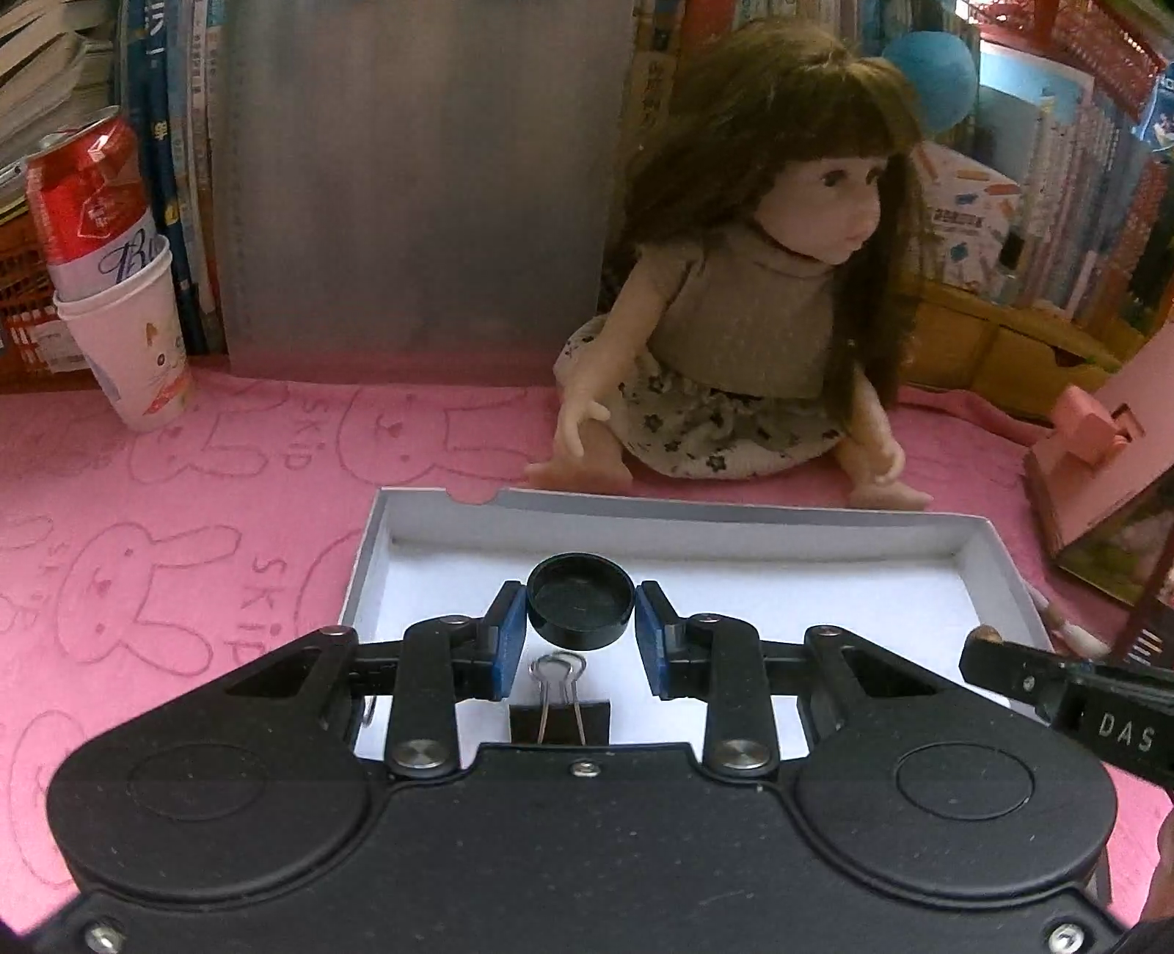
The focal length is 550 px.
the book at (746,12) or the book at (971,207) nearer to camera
It looks like the book at (746,12) is nearer.
